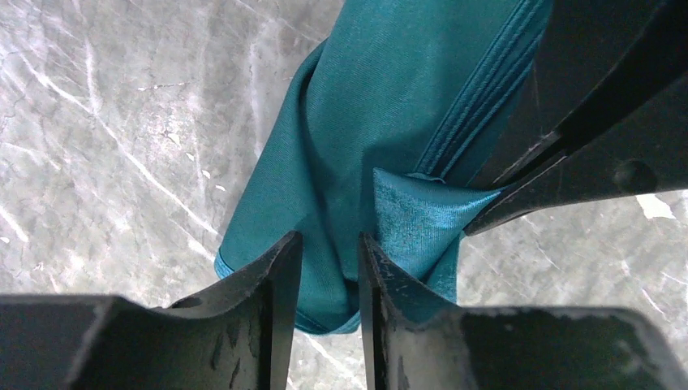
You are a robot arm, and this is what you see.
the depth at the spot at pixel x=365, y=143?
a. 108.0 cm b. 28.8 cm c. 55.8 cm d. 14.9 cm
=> d
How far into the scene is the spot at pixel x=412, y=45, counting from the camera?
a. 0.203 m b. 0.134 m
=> b
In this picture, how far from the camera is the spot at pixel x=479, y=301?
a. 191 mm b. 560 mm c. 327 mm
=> a
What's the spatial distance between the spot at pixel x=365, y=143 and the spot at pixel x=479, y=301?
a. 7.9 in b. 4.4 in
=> b
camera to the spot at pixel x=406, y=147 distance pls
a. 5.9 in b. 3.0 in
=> a
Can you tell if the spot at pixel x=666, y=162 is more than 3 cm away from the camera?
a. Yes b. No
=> a
